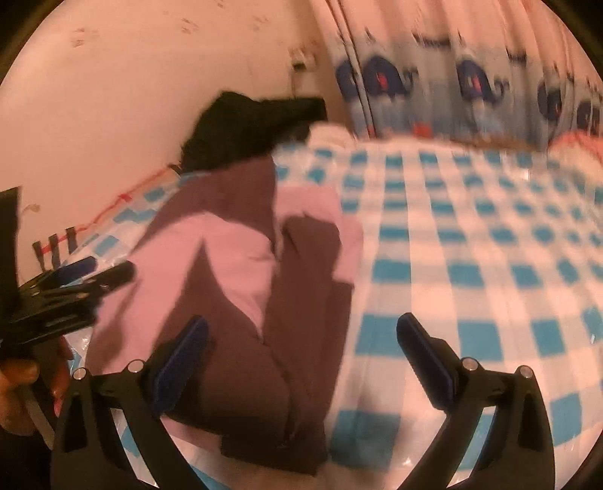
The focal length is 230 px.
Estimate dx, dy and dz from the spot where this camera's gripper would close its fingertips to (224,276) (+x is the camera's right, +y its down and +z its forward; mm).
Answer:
(-60, -16, 38)

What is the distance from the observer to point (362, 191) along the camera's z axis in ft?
1.75

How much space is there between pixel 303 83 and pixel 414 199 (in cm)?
86.2

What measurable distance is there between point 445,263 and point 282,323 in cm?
25.7

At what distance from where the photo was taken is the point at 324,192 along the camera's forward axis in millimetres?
321

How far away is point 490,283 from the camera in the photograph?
22.7cm

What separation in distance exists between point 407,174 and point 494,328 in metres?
0.47

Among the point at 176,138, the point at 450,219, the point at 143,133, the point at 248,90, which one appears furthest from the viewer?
the point at 248,90

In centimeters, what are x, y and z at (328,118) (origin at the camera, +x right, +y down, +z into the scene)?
(11.4, -57.5, 89.6)

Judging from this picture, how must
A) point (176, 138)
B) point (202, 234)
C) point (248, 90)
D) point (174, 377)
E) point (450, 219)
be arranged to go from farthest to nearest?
point (248, 90) → point (176, 138) → point (450, 219) → point (202, 234) → point (174, 377)

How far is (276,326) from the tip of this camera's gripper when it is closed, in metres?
0.03

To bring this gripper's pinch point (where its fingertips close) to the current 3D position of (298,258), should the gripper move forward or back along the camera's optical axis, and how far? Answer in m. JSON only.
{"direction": "forward", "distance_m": 0.067}

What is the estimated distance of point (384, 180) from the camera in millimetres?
555

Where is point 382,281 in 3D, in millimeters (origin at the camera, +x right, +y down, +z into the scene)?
(102, 40, 280)

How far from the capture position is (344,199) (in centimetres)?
51.4

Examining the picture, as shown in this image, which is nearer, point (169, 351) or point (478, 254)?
point (169, 351)

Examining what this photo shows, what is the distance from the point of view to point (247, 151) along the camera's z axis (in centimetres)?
71.4

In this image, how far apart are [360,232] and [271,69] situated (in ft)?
3.57

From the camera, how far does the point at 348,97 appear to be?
76.4 centimetres

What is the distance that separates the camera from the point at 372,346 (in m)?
0.20

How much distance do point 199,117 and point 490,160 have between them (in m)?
0.99

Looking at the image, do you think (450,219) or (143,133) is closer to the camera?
(450,219)

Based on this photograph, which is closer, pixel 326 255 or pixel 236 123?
pixel 326 255

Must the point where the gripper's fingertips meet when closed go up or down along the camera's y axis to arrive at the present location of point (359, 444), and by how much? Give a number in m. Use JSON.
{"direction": "down", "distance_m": 0.116}

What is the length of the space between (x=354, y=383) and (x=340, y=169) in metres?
0.55

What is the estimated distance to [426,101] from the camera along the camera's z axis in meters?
0.69

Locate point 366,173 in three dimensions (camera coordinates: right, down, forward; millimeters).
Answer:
(172, -204, 583)
